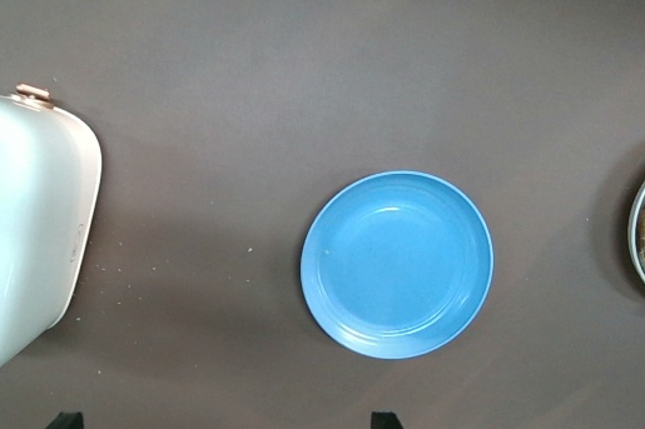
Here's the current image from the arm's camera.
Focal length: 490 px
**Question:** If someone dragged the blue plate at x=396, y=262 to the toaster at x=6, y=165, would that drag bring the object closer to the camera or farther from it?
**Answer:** closer

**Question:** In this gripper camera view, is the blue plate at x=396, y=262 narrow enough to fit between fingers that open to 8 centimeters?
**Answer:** no

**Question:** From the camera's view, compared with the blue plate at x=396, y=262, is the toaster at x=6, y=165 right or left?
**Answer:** left

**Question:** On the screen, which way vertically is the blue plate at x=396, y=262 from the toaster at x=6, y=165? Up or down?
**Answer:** down

